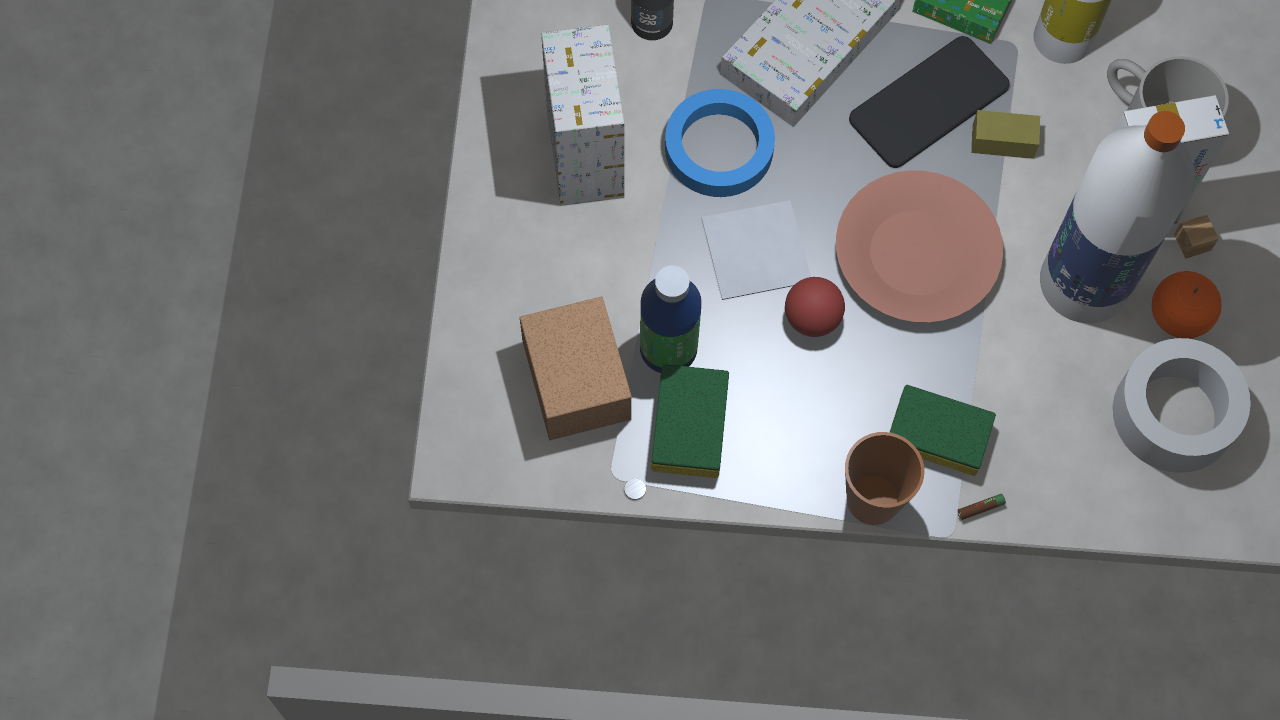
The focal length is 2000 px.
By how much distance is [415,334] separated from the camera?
2.800 meters

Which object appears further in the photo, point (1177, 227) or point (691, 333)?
point (1177, 227)

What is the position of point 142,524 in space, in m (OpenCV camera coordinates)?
(-0.671, 0.222, 2.695)

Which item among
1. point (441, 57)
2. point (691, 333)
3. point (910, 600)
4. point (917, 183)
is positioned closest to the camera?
point (691, 333)

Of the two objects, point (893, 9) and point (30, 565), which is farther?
point (30, 565)

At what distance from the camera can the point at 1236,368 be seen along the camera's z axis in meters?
1.841

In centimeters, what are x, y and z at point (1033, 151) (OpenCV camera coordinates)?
(38.6, -20.4, 195.9)

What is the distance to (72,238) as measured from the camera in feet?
9.354

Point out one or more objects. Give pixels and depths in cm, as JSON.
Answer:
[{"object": "battery", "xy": [981, 506], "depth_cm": 182.9}, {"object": "box", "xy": [584, 114], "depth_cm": 181.5}]

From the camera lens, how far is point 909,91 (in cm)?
199.1

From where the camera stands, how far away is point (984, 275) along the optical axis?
190.8 centimetres

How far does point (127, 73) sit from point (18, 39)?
177 mm

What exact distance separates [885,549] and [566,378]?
987mm

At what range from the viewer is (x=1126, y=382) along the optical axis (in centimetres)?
183.5

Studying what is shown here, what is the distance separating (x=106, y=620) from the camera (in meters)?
2.645

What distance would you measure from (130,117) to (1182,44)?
62.12 inches

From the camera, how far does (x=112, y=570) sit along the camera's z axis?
2671 mm

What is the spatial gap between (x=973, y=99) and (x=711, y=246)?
0.307 meters
